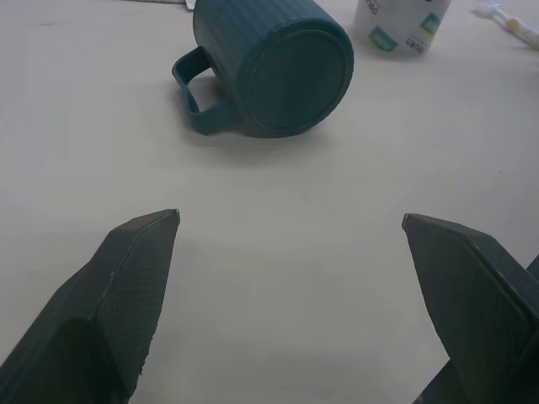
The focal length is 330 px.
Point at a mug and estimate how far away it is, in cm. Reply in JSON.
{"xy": [280, 55], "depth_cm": 15.9}
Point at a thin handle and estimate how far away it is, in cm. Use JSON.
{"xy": [217, 118], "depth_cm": 18.4}
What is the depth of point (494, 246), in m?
0.069
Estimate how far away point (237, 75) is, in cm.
16.4
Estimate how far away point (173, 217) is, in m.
0.097
